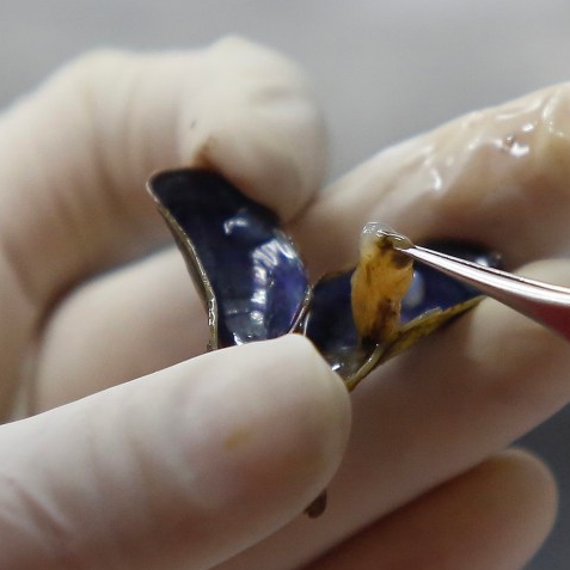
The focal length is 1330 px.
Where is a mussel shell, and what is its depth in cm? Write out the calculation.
Location: (280, 281)
Edges: (148, 188), (433, 331)
Apparent size = √((433 − 148)² + (331 − 188)²) = 319 px
True size ≈ 4.2 cm
Depth = focal length × true size ÷ apparent size = 1330 × 4.2 ÷ 319 = 17.5 cm
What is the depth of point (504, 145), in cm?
17.8
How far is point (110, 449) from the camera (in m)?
0.145
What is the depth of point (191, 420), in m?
0.143
